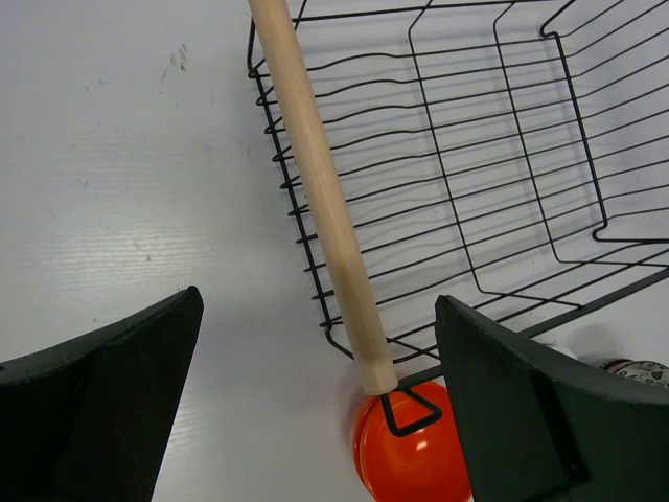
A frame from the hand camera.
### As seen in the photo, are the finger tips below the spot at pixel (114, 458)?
No.

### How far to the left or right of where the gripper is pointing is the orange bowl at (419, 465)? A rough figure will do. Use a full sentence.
The side-to-side move that centers the gripper on the orange bowl at (419, 465) is 9 cm to the right.

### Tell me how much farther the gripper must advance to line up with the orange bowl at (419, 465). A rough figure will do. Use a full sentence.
The forward offset of the orange bowl at (419, 465) from the gripper's fingertips along the tool axis is 1 cm.

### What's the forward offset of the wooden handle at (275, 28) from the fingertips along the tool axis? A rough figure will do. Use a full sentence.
To be level with the wooden handle at (275, 28), the gripper must still advance 13 cm.

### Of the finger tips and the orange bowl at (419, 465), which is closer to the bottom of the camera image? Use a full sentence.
The orange bowl at (419, 465) is nearer the bottom of the camera image than the finger tips.

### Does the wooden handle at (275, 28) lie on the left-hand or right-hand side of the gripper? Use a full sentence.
With respect to the fingers, the wooden handle at (275, 28) is located on the left.

